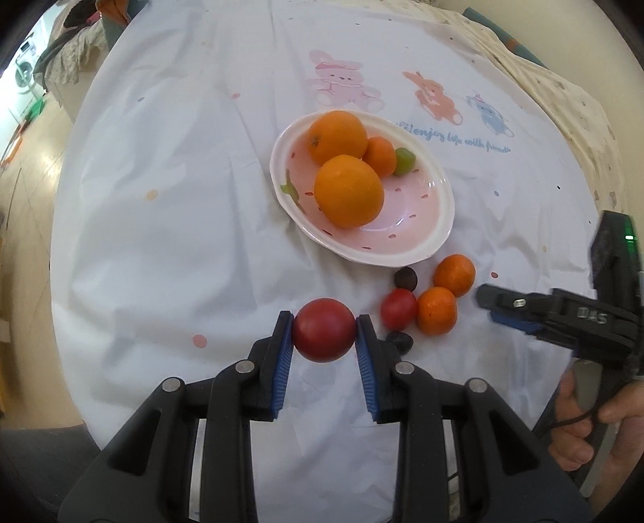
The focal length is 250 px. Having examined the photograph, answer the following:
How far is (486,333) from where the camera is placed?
8.38 inches

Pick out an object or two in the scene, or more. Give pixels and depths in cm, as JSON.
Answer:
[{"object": "green fruit", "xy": [404, 161], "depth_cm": 25.1}, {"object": "white tablecloth", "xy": [181, 181], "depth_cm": 18.2}, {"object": "large red fruit", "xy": [324, 330], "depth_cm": 10.5}, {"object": "pink bowl", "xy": [418, 201], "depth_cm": 26.2}]

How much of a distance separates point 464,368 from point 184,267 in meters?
0.261

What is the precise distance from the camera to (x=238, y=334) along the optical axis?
6.52 inches

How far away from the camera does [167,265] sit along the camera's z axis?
16.2 cm

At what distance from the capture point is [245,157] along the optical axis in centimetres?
21.8

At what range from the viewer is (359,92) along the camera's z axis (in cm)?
30.3

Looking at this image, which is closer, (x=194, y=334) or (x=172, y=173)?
(x=194, y=334)

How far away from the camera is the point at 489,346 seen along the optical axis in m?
0.205

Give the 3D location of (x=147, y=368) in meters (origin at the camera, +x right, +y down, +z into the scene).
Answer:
(-0.125, 0.079, 0.131)

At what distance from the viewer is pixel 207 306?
0.162 meters

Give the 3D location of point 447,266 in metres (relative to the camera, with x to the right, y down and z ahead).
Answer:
(0.119, 0.009, 0.216)

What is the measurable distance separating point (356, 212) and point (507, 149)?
0.398 metres

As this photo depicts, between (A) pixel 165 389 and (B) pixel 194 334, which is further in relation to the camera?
(B) pixel 194 334

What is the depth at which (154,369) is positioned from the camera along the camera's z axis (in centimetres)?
13.3

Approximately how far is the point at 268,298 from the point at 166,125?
0.214m

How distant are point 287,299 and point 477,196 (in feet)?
0.916

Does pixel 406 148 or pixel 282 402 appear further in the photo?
pixel 406 148
